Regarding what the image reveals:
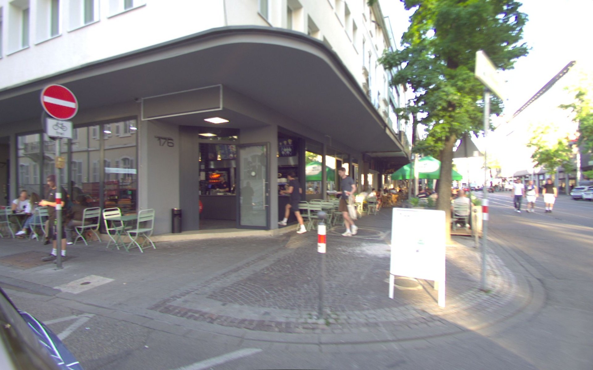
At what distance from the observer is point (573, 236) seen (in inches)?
364

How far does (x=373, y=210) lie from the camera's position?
55.6 feet

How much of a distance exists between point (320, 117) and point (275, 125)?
1.74 metres

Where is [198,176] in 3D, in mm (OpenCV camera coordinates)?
(-2550, -201, 8398)

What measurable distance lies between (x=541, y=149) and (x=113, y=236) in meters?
53.2

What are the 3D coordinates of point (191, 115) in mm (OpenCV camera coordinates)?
(-2356, -1565, 7256)

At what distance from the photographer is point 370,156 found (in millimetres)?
20834

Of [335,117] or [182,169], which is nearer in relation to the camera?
[182,169]

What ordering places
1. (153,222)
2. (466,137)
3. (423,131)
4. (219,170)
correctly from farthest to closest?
(423,131), (219,170), (466,137), (153,222)

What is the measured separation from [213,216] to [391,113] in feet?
23.4

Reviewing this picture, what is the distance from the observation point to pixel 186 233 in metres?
8.00

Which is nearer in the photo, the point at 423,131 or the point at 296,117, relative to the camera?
the point at 296,117

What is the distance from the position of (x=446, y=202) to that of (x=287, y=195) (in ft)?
14.5

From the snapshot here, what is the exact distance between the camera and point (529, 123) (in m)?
45.1

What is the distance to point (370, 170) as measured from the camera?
2210cm

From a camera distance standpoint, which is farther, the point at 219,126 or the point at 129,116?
the point at 219,126

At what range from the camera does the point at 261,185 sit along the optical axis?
8.55 m

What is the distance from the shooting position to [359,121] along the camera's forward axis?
10.1 m

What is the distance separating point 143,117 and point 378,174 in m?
20.9

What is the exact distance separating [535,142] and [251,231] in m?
51.7

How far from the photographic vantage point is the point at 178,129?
8.19 meters

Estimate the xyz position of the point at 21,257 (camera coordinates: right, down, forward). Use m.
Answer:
(-5.61, 1.49, 6.40)

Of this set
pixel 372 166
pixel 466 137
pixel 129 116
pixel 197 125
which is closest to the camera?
pixel 129 116
